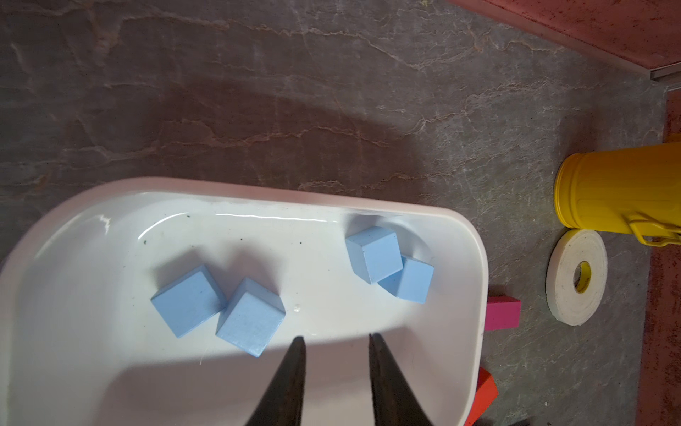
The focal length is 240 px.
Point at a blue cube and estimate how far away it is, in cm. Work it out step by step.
Pixel: (190, 299)
Endpoints: (176, 280), (203, 322)
Size in pixels = √((203 - 176)² + (322 - 280)²) = 50 px
Real size ≈ 2.9 cm
Depth = focal length · real size / size in pixels = 240 · 2.9 / 50 = 13.9 cm
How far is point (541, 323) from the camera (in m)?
0.31
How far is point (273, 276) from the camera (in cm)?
17.5
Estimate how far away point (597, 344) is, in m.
0.37
